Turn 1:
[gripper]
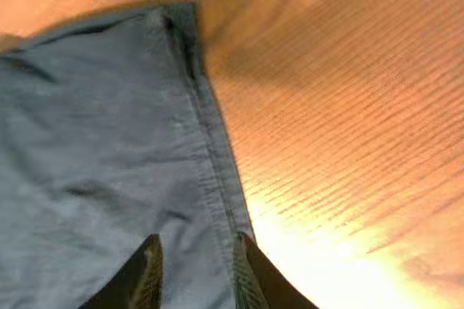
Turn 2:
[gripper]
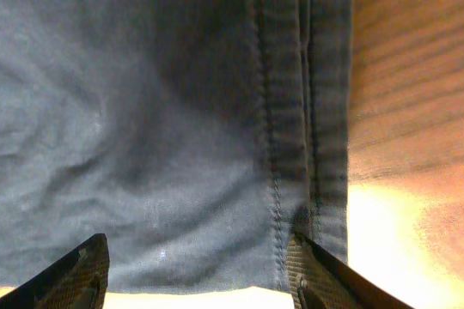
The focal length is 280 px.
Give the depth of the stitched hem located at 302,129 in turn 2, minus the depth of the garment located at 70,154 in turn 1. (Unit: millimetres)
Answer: -134 millimetres
